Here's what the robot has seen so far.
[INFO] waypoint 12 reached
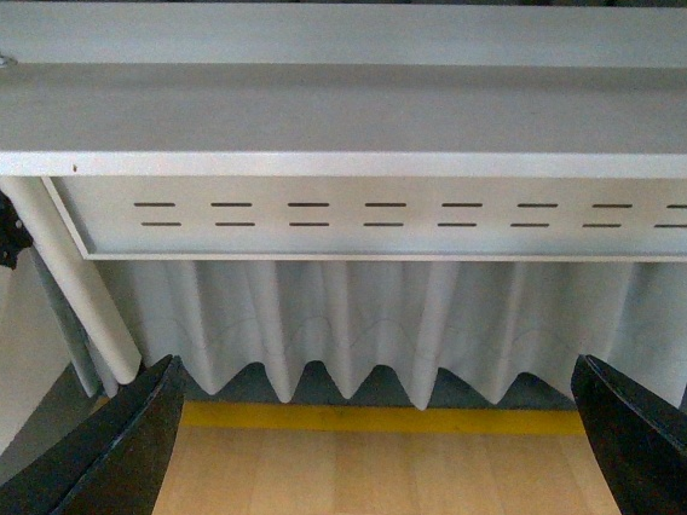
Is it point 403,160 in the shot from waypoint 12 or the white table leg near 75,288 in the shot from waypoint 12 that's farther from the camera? white table leg near 75,288 in the shot from waypoint 12
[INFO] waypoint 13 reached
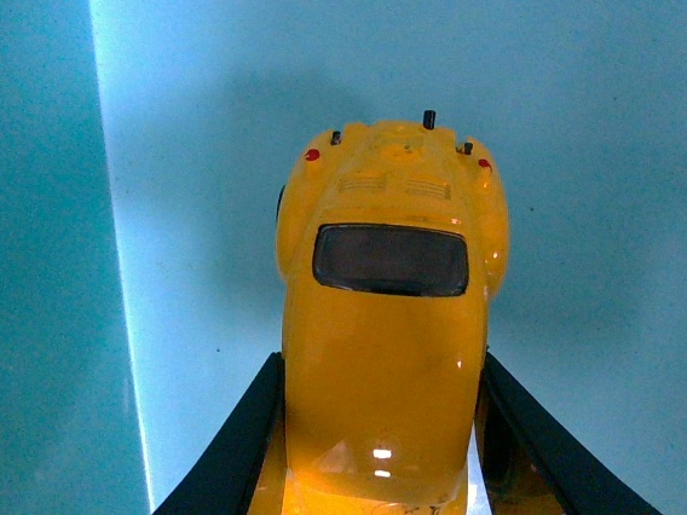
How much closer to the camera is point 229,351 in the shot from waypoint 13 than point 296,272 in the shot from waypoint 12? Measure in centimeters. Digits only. 56.4
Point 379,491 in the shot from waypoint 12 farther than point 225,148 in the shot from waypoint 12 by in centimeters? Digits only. 36.2
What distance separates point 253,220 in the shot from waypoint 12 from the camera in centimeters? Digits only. 53.9
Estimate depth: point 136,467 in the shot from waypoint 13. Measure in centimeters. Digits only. 14.5
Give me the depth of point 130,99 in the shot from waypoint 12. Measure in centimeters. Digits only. 45.2
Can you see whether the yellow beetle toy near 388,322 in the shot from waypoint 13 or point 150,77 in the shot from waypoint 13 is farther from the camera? point 150,77 in the shot from waypoint 13
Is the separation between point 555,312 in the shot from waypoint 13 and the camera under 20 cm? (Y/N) Y
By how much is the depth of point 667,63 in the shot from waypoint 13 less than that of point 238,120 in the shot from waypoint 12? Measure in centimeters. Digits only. 28.7
